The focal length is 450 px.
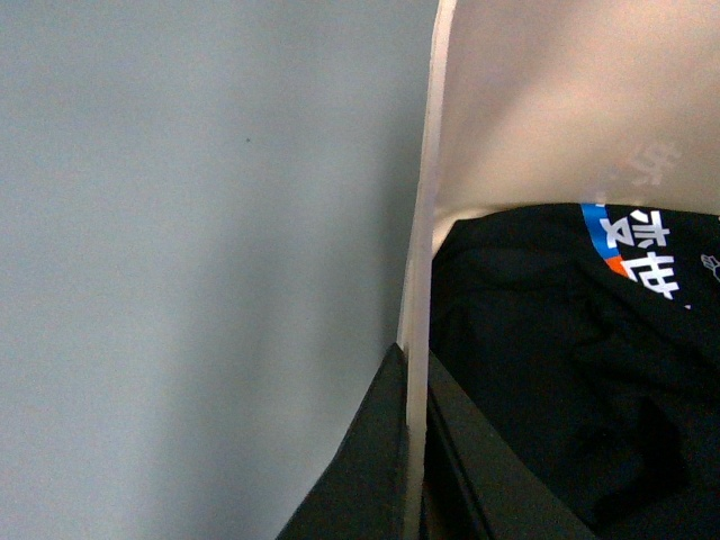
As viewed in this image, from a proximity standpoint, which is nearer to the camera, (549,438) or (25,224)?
(549,438)

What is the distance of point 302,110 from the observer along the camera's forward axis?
1.257 ft

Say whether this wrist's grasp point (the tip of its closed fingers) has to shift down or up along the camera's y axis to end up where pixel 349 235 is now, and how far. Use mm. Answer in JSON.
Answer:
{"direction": "up", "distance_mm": 51}

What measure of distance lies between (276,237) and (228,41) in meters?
0.191

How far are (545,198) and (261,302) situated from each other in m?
0.215

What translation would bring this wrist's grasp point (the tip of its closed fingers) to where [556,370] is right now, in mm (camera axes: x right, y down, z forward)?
(105, 37, 160)

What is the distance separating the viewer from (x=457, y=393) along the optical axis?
8.0cm

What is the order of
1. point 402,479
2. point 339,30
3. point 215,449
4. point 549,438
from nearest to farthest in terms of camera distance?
point 402,479 < point 549,438 < point 215,449 < point 339,30

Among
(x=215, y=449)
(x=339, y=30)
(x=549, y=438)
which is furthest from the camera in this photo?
(x=339, y=30)

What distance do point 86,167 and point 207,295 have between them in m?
0.157

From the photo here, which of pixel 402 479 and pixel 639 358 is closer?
pixel 402 479

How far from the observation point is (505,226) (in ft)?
0.936

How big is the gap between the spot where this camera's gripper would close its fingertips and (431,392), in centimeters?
2.2

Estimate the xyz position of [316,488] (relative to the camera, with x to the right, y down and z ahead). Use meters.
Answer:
(-0.006, 0.029, 0.061)

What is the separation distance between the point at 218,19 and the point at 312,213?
20.7 cm

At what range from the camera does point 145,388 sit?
1.099 ft

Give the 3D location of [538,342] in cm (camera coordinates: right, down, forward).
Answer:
(10.7, 3.9, 26.8)

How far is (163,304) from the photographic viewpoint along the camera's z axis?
0.349 metres

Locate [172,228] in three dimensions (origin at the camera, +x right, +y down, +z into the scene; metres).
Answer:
(-0.151, -0.039, 0.362)

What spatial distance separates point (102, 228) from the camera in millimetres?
364

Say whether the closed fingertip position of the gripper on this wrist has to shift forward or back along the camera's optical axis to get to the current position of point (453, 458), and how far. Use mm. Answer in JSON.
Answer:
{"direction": "back", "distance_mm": 35}

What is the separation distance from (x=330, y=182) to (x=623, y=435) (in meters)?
0.267

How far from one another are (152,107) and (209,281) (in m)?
0.167

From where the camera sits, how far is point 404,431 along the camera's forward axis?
0.239 ft

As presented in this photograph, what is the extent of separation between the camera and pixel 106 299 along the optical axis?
1.150ft

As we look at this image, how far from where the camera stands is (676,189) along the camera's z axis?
10.41 inches

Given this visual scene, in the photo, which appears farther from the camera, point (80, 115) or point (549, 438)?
point (80, 115)
